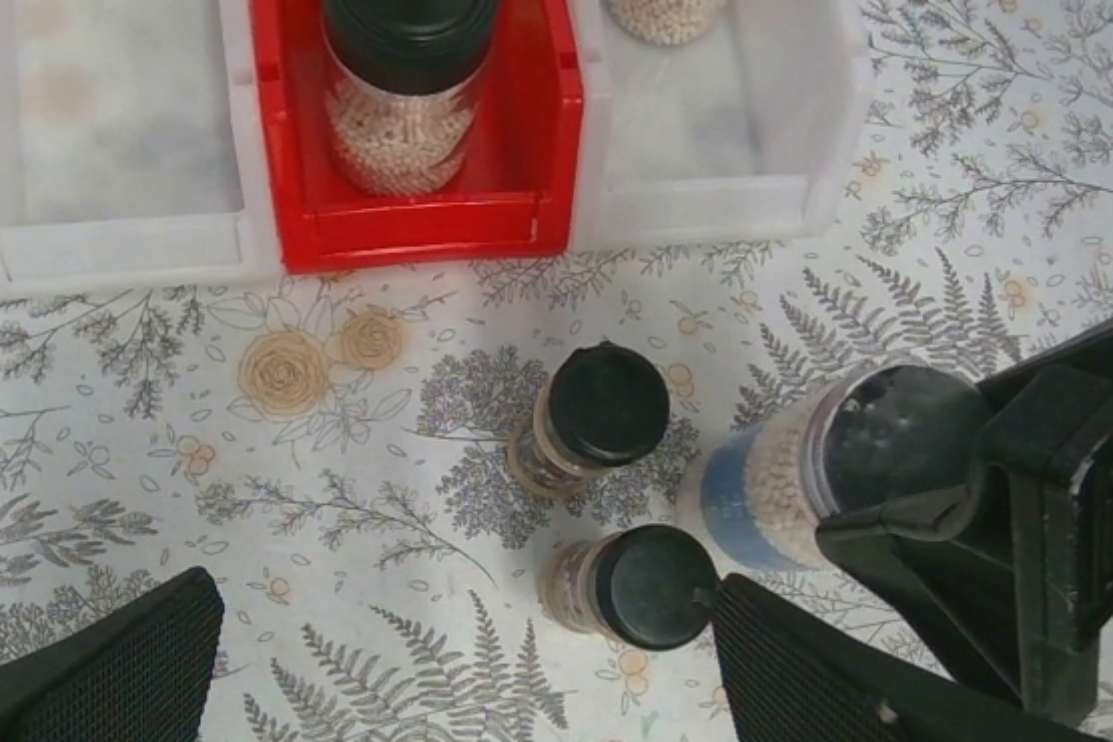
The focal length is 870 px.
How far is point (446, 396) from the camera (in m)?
0.386
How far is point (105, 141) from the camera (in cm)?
38.1
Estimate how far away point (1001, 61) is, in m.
0.445
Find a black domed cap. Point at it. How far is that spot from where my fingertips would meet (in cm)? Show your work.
Where the fingertips would meet: pixel (469, 587), depth ≈ 14.9 cm
Black domed cap: pixel (410, 33), depth ≈ 28.5 cm
Forward = object depth - fingertip depth = 28.5 - 14.9 = 13.6 cm
Right of the fingertips ≈ -2.2 cm
Down from the fingertips ≈ -16.7 cm
Total distance = sqrt(forward^2 + right^2 + down^2) = sqrt(13.6^2 + (-2.2)^2 + (-16.7)^2) = 21.6 cm
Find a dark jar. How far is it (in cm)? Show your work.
Position in the image: (592, 430)
Edges: (548, 385), (628, 464)
Size in the image = sqrt((628 - 548)^2 + (464 - 385)^2) = 112 px
Real size ≈ 3.7 cm
Depth = focal length * real size / size in the image = 870 * 3.7 / 112 = 28.7 cm
